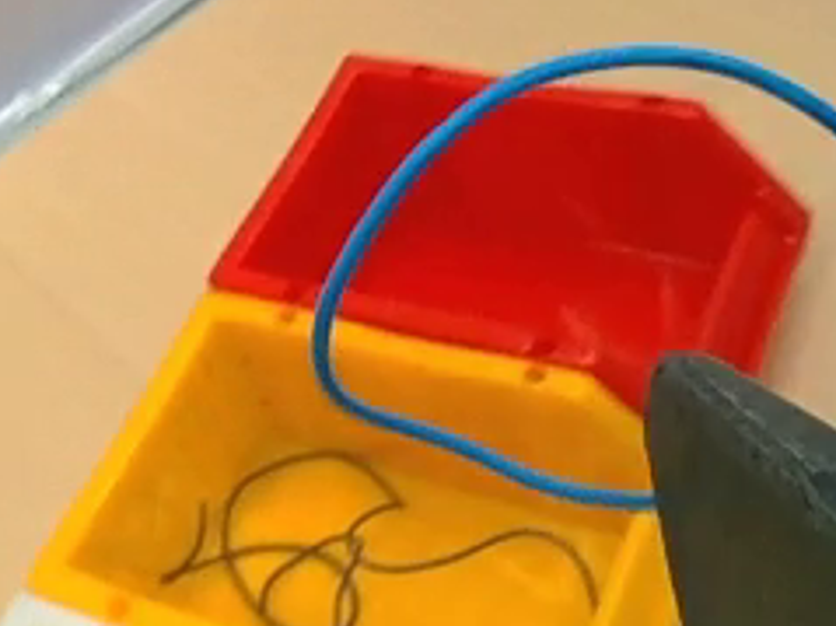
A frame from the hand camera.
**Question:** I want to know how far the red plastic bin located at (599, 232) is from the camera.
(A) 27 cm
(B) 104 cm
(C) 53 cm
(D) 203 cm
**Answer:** C

